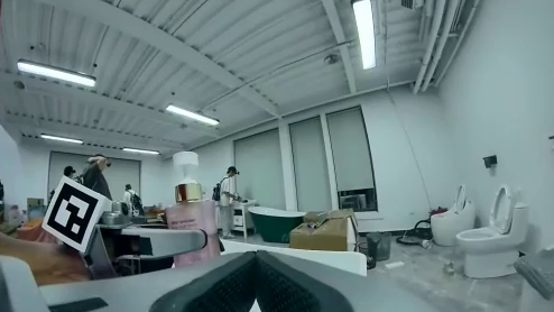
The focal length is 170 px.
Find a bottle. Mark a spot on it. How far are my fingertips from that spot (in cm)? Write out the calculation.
Where the fingertips would meet: pixel (244, 247), depth ≈ 10.7 cm
Bottle: pixel (191, 212), depth ≈ 20.6 cm
Forward = object depth − fingertip depth = 20.6 − 10.7 = 9.9 cm
Right of the fingertips ≈ -7.6 cm
Down from the fingertips ≈ 0.5 cm
Distance = √(forward² + right² + down²) = √(9.9² + (-7.6)² + 0.5²) = 12.5 cm
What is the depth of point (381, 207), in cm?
269.8
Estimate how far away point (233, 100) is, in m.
3.377
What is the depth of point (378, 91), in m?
2.841
